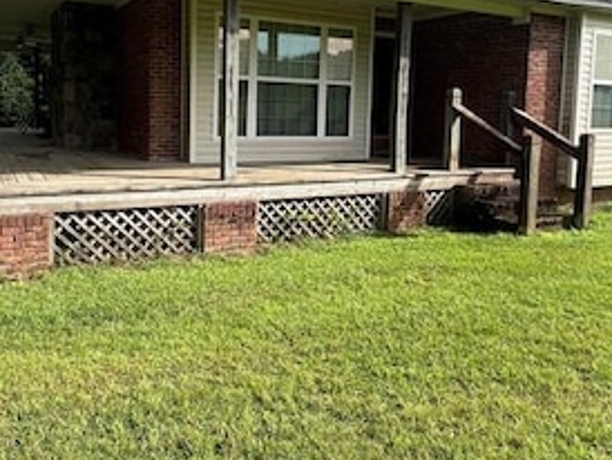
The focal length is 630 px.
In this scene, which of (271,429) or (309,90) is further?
(309,90)

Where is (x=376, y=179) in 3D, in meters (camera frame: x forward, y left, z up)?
(7.77, -0.85, 0.65)

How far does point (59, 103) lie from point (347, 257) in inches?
278

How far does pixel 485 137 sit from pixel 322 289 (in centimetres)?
541

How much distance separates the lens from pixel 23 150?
10.3 m

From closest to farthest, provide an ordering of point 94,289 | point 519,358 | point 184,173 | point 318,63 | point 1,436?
1. point 1,436
2. point 519,358
3. point 94,289
4. point 184,173
5. point 318,63

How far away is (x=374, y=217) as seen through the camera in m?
8.02

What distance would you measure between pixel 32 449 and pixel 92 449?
0.90 feet

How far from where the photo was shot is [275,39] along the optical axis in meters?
8.78

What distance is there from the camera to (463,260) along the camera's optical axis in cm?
679

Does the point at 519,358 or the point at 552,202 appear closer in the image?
the point at 519,358

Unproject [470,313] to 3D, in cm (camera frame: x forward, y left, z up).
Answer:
(513, -128, -63)

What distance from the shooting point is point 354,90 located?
9628mm

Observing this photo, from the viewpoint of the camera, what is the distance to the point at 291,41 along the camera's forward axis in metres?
8.93

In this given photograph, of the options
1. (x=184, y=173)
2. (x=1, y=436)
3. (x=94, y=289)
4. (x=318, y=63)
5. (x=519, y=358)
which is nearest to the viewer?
(x=1, y=436)

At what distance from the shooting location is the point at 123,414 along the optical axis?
3394 mm

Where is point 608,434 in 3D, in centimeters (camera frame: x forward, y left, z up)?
(338, -152, -100)

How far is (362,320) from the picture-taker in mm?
4898

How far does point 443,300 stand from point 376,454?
8.28ft

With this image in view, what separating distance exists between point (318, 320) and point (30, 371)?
2020 millimetres

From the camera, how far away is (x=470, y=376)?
13.1 feet

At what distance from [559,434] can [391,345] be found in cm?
131

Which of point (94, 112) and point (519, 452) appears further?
point (94, 112)
